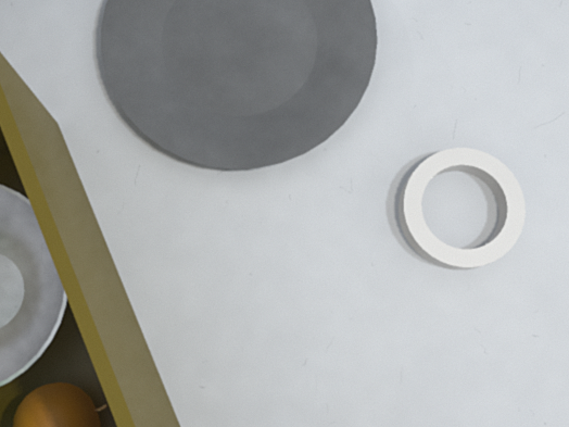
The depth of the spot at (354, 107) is 70.4 cm.
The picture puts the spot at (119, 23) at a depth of 71.3 cm.
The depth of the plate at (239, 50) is 72.5 cm.
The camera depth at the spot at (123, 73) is 70.4 cm.
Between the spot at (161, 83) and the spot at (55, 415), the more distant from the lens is the spot at (161, 83).
